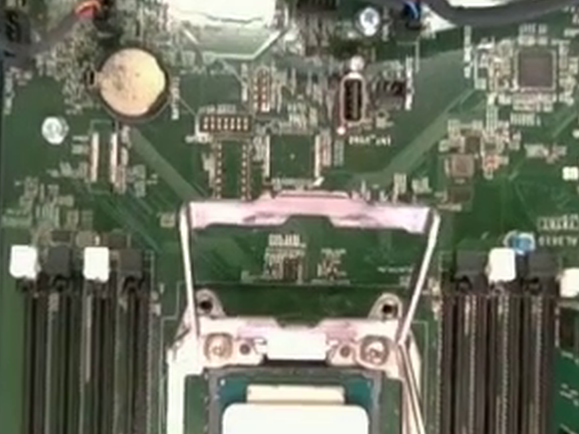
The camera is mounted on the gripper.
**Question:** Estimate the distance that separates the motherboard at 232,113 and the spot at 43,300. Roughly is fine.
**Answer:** 3 inches

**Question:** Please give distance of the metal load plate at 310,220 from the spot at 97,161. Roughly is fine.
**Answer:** 3 inches

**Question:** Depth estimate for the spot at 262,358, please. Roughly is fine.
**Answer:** 9 inches

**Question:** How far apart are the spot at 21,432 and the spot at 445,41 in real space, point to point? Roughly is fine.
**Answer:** 7 inches

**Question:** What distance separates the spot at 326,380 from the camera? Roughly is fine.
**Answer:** 9 inches

